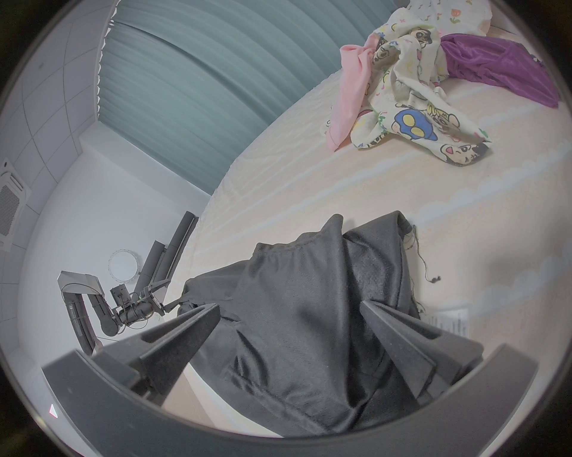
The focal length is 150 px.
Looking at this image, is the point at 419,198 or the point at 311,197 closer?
the point at 419,198

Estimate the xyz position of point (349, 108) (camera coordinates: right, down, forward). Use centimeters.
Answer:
(8.6, -15.9, 16.4)

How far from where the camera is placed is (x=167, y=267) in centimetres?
179.7

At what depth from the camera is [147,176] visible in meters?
1.773

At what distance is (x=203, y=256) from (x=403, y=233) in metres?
0.550

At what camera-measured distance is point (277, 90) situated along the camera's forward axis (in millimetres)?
1062

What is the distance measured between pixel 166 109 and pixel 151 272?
6.816ft

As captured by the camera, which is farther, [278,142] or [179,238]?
[179,238]

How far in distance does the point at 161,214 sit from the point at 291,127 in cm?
239.9

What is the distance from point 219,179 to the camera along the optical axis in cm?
212.2

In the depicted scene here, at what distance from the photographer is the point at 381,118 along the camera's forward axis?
0.451 ft

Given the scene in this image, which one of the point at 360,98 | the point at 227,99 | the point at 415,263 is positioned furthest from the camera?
the point at 227,99

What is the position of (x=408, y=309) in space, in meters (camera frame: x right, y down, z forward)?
(0.077, 0.051, 0.074)

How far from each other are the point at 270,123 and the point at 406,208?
5.321 feet

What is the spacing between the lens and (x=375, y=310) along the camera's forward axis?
0.247ft

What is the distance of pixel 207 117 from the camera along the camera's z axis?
1.302 meters

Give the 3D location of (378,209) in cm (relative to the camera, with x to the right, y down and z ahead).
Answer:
(8.9, -1.8, 13.4)

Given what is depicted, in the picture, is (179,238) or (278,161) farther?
(179,238)

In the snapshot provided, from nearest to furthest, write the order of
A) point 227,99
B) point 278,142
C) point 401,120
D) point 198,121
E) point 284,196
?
point 401,120 → point 284,196 → point 278,142 → point 227,99 → point 198,121

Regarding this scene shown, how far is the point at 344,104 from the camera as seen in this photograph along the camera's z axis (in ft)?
0.544

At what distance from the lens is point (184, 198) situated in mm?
2162

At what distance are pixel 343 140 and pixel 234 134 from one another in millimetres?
1679

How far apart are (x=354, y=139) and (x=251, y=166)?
0.532m
